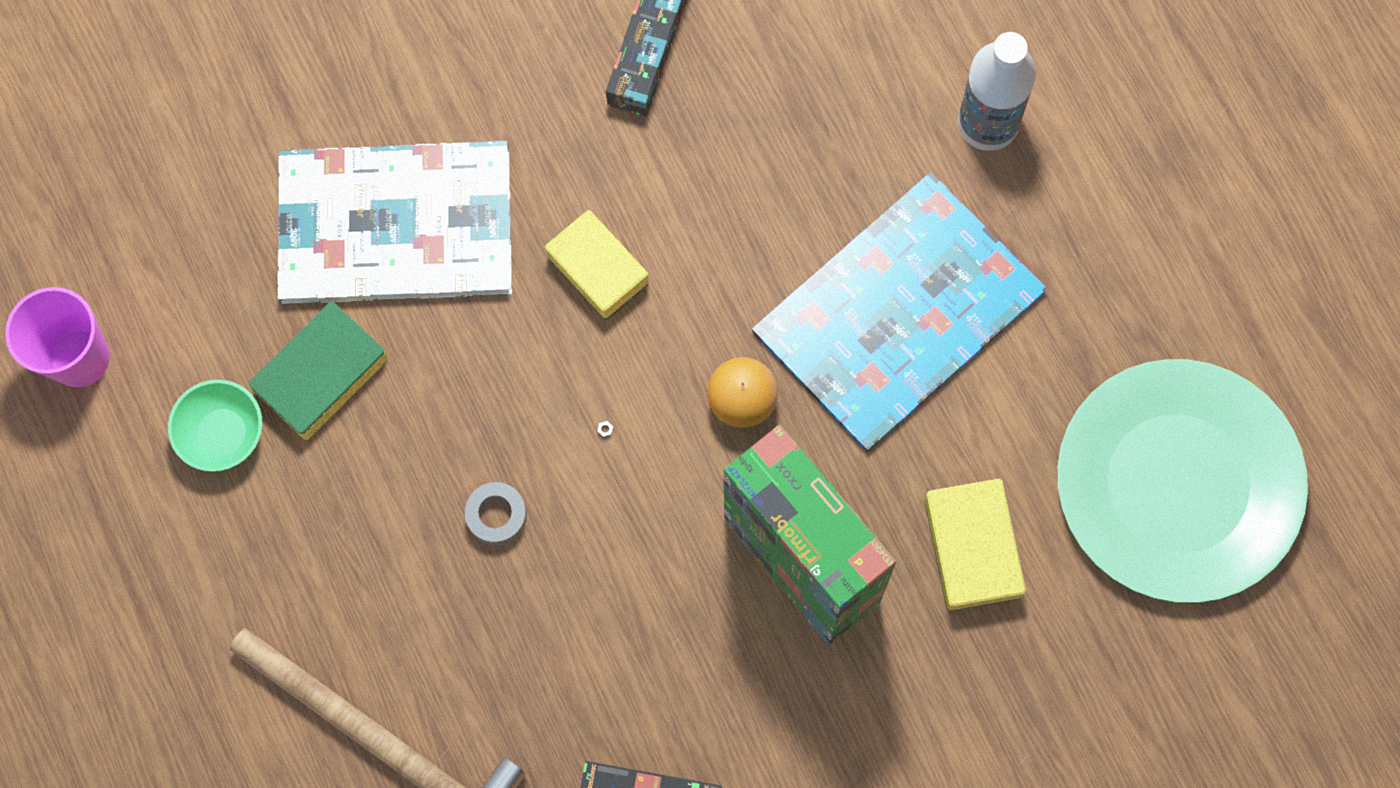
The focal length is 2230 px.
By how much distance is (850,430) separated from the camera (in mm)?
2144

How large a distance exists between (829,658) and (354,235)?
0.621 m

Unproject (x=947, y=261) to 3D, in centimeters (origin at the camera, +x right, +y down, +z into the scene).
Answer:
(24.2, -13.0, 218.6)

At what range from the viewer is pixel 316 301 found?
219.5 centimetres

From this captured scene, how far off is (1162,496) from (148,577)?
0.970 m

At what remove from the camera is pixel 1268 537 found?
2107 millimetres

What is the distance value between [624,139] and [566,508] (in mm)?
380

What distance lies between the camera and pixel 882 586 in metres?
1.992

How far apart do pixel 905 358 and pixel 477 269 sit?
16.78 inches

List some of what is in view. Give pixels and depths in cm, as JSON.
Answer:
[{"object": "bottle", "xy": [997, 93], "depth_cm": 209.6}, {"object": "cup", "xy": [58, 337], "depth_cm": 218.0}]

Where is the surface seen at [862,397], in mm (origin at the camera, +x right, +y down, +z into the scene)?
(157, 3, 2152)

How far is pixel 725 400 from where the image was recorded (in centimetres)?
210.6

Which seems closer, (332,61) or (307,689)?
(307,689)

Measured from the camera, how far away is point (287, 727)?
2090 millimetres

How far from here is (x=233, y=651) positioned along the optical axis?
6.859 feet

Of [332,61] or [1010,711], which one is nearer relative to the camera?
[1010,711]

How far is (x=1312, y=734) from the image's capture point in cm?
207.4
